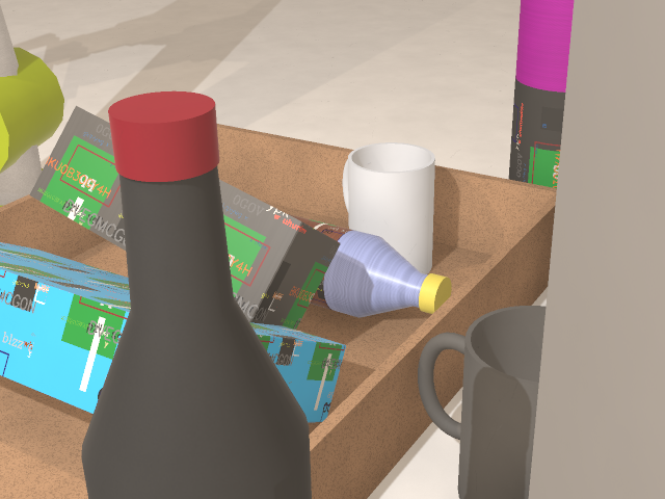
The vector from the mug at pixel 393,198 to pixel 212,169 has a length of 49.9 cm.
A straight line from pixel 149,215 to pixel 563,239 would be 14.8 cm long.
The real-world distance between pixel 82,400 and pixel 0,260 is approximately 14.1 cm.
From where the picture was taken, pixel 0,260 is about 55.9 cm away.
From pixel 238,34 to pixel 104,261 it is 89.4 cm.
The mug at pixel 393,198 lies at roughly 75.9 cm from the camera.
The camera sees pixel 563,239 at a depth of 32.7 cm.
